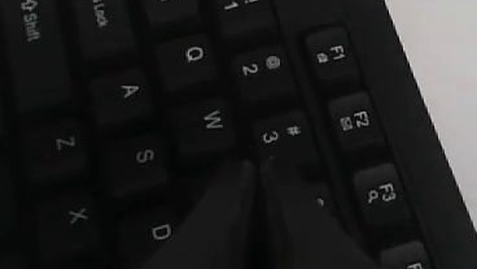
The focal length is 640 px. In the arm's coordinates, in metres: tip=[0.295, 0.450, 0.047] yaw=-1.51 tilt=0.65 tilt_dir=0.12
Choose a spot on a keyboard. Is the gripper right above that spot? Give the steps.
Keyboard: at (69, 92)
Spot straight below the gripper: (256, 244)
Error right in the image ≈ -0.050 m
Error up in the image ≈ 0.038 m
Image right, in the arm's axes = (cos(yaw), sin(yaw)) = (cos(-1.51), sin(-1.51)) = (0.061, -0.998)
Image up, in the arm's axes = (-sin(yaw), cos(yaw)) = (0.998, 0.061)
Move = error right * image right + error up * image up = -0.050 * (0.061, -0.998) + 0.038 * (0.998, 0.061) = (0.035, 0.052) m
New position = tip + move = (0.295, 0.450) + (0.035, 0.052) = (0.330, 0.502) m
Length of the move = sqrt(0.035^2 + 0.052^2) = 0.063 m
Lined up (within 0.02 m)? 0.063 >= 0.02, so no
